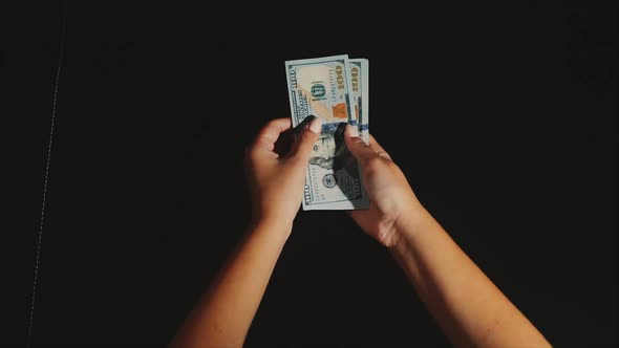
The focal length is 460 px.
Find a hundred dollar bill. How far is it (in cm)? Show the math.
Pixel: (331, 146)
Edge pixels: (315, 59), (339, 209)
Size in pixels = √((339 - 315)² + (209 - 59)²) = 152 px
Real size ≈ 15.5 cm
Distance from the camera = focal length × real size / size in pixels = 460 × 15.5 / 152 = 46.9 cm
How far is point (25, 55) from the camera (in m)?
0.52
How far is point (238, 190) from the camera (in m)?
0.50
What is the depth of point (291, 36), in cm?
51.1
